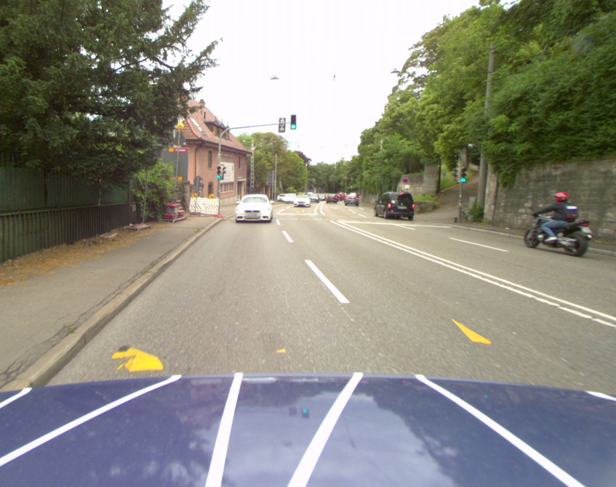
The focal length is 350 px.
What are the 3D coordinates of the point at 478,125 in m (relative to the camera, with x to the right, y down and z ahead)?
(8.24, -6.03, 19.12)

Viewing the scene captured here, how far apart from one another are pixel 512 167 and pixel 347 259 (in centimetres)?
1332

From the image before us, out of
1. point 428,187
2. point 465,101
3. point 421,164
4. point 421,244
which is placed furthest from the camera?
point 421,164

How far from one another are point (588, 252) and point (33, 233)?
44.0 ft

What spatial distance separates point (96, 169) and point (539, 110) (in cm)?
1559

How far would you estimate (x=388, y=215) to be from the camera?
26.1m

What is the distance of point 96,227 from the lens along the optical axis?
9297 mm

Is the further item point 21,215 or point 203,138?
point 203,138

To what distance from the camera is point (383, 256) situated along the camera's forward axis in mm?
9158

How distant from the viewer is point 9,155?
19.5 feet

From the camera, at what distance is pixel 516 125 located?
15.5 m

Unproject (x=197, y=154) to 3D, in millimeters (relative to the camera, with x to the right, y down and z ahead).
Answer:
(-8849, -6995, 26286)

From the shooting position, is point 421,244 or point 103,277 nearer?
point 103,277

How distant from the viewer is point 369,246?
10.6 metres

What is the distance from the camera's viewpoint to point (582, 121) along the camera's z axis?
13.9m

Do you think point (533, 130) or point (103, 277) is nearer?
point (103, 277)

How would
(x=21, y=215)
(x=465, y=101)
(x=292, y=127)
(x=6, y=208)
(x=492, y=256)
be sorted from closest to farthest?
(x=6, y=208)
(x=21, y=215)
(x=492, y=256)
(x=292, y=127)
(x=465, y=101)

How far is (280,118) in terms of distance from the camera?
21.7m

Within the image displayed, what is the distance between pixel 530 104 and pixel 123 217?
16.4 meters

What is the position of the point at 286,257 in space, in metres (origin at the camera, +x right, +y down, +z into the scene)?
(-0.60, 0.31, 8.68)

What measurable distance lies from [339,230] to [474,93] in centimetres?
2111

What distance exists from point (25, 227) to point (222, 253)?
181 inches

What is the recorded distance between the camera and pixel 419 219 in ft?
77.7
